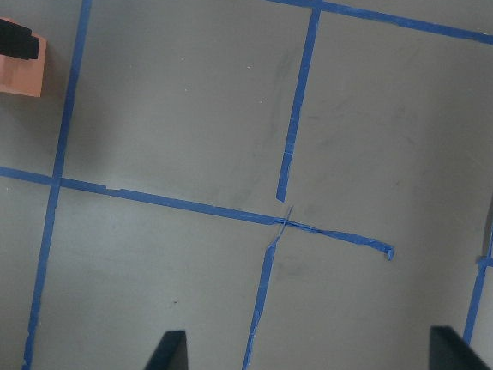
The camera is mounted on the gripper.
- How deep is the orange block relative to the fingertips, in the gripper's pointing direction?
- Close to 10.1 in.
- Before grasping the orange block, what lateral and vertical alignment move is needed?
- Just 10.7 in left and 6.0 in up.
